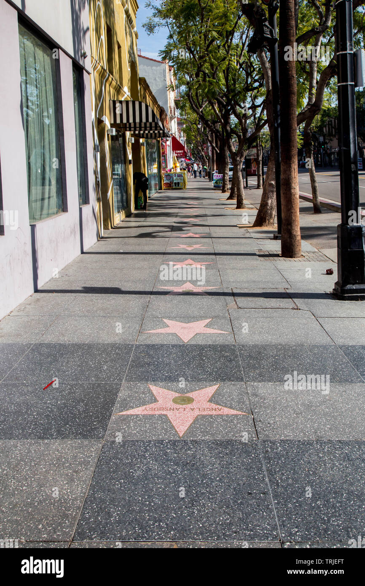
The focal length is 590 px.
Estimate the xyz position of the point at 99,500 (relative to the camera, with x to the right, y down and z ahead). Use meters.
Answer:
(-0.47, 1.18, 3.36)

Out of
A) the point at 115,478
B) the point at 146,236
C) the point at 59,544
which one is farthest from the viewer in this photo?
the point at 146,236

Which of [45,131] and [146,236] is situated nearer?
[45,131]

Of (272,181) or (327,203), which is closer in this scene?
(272,181)

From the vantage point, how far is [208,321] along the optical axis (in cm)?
708

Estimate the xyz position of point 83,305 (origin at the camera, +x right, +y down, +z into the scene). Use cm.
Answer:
(-132, 17, 787)

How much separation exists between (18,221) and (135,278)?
2.30m

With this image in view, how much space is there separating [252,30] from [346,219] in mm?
19434

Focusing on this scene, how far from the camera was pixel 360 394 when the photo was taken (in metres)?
4.84

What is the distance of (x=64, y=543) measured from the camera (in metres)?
2.97

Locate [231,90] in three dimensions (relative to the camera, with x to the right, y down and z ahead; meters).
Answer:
(2.01, -8.27, 24.11)

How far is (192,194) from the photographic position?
36.1m

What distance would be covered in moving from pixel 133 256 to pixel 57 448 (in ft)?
26.9

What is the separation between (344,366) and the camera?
18.0 ft

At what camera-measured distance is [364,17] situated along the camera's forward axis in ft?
53.9

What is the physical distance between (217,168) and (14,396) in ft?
176

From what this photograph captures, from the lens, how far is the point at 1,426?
14.1 ft

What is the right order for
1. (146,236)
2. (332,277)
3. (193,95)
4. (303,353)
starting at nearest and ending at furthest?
(303,353) → (332,277) → (146,236) → (193,95)

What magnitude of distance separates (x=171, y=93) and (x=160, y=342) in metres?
78.4

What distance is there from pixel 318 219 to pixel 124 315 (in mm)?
12851

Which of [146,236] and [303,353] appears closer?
[303,353]

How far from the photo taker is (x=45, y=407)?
4.64m

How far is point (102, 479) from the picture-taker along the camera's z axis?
11.7 feet
